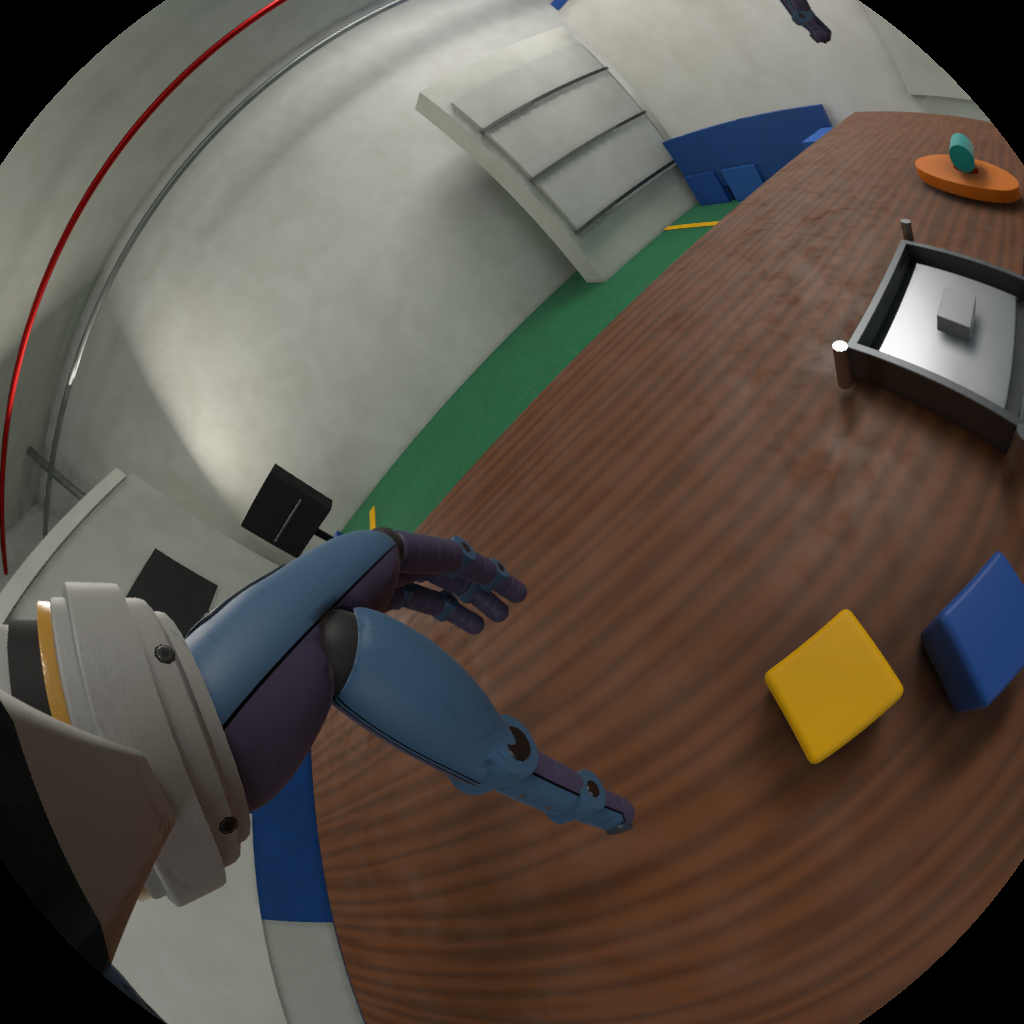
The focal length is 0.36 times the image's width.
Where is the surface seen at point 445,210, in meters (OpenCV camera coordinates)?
(-0.599, -2.717, 2.554)

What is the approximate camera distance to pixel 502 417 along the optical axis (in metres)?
2.49

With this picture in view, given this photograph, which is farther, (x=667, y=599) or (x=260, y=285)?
(x=260, y=285)

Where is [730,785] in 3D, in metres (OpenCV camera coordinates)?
(0.111, 0.139, 0.130)

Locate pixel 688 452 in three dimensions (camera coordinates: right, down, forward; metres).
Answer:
(0.135, -0.046, 0.262)

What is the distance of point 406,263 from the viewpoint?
272.0 cm

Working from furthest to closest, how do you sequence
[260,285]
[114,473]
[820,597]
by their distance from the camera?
[260,285]
[114,473]
[820,597]

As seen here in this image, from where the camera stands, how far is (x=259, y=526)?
1836mm

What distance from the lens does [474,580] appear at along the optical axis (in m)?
0.20

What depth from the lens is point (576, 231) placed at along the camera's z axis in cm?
228.7

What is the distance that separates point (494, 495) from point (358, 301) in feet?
10.74

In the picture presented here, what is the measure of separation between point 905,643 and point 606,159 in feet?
11.54

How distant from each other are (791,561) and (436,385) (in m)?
3.59

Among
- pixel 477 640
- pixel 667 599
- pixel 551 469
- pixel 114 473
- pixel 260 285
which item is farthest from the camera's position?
pixel 260 285

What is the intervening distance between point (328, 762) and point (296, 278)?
3.55 m

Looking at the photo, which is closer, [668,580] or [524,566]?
[668,580]

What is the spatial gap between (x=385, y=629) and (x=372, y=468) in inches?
150.17

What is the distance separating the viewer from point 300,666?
62mm

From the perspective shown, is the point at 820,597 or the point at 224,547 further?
the point at 224,547

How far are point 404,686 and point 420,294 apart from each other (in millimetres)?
3570

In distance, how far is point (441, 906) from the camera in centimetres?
17.1

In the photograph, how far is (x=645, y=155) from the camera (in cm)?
200.9

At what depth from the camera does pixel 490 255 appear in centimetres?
291.4
